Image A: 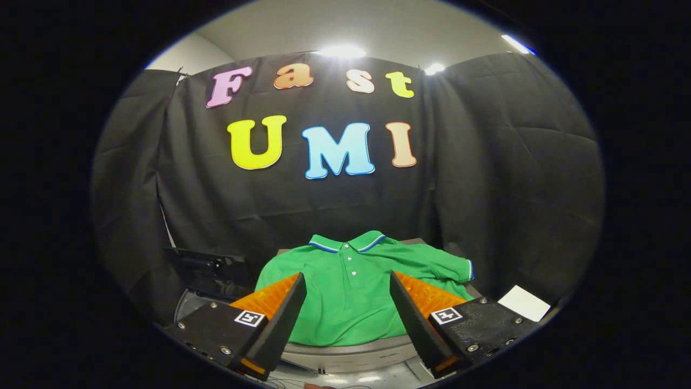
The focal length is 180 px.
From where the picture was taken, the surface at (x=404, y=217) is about 39.2 inches away.
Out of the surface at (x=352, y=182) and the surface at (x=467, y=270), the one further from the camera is the surface at (x=352, y=182).
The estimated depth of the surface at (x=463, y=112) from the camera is 29.2 inches.
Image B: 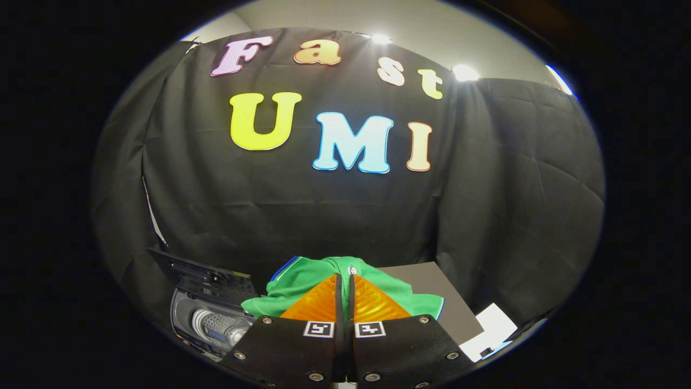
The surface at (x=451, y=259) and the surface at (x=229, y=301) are 43.4 inches apart.
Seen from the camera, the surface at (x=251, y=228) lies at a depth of 30.5 inches.
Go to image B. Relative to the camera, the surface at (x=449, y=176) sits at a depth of 36.0 inches.
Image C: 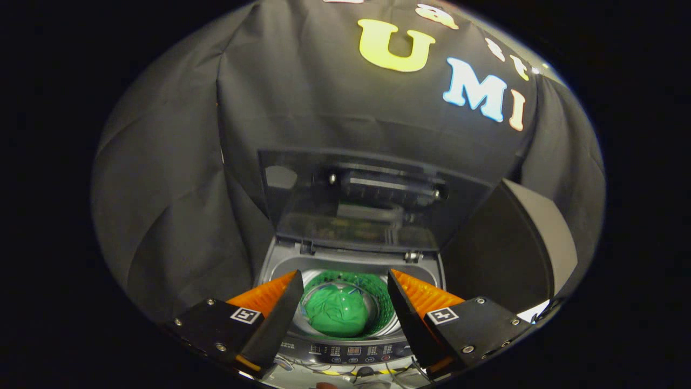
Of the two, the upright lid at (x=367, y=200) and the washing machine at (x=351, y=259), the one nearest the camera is the upright lid.
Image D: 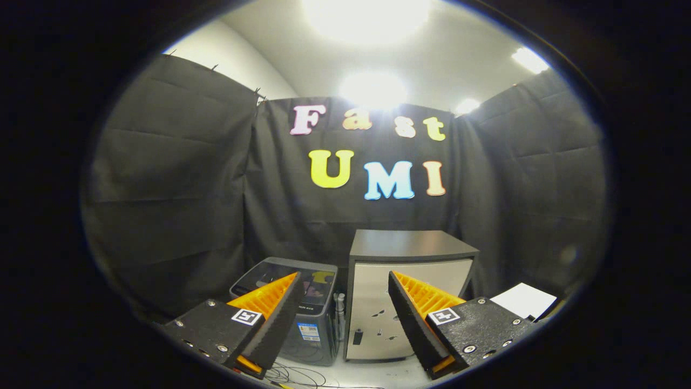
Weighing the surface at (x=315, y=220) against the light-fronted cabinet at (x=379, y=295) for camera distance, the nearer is the light-fronted cabinet at (x=379, y=295).
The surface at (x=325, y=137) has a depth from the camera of 50.3 inches.
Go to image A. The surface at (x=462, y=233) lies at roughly 32.9 inches from the camera.
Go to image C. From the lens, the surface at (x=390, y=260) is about 14.1 inches away.
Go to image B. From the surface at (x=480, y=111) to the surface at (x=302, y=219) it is 49.2 inches.
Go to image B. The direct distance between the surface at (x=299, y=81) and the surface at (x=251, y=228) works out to 33.2 inches.
